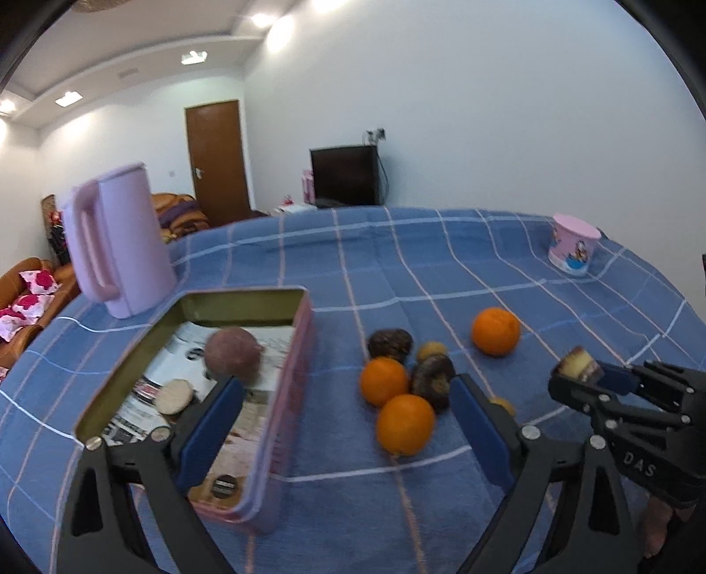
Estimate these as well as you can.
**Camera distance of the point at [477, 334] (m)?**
0.218 metres

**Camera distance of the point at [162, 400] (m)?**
0.151 metres

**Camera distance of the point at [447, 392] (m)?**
0.170 metres

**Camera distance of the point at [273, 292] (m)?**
0.248 metres

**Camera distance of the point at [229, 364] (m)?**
0.177 metres

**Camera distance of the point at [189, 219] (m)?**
2.721 metres

